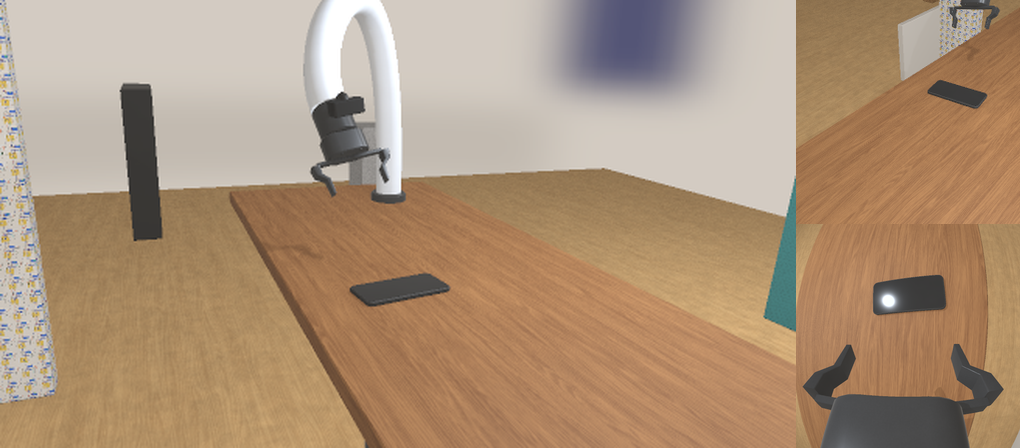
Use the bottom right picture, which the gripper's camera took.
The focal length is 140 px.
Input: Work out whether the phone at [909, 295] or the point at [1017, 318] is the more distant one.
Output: point at [1017, 318]
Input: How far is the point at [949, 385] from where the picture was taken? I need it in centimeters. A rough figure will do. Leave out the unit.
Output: 25
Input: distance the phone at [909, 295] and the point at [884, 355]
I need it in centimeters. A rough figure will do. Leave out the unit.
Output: 13
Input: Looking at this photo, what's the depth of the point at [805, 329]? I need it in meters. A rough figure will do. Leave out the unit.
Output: 0.34
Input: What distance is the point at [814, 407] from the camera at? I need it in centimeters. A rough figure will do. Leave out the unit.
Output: 33
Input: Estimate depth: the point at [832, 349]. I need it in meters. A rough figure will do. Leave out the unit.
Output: 0.31
